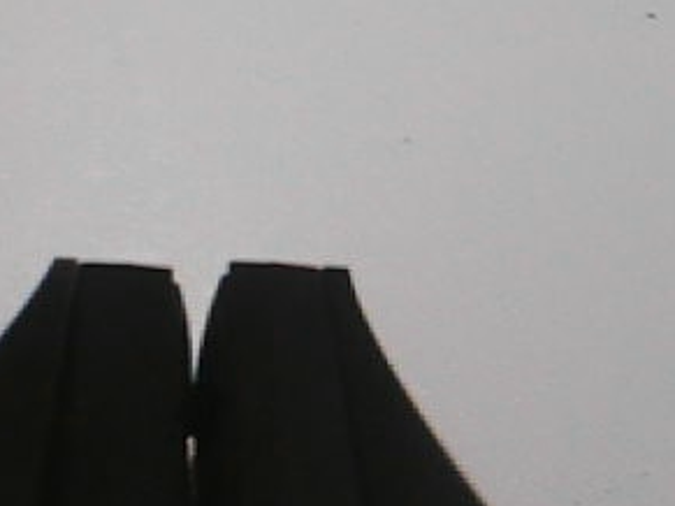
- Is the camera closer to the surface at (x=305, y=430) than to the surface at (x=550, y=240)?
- Yes
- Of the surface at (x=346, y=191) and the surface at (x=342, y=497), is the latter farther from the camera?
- No
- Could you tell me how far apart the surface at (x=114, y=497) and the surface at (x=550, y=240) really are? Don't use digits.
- Five hundred millimetres
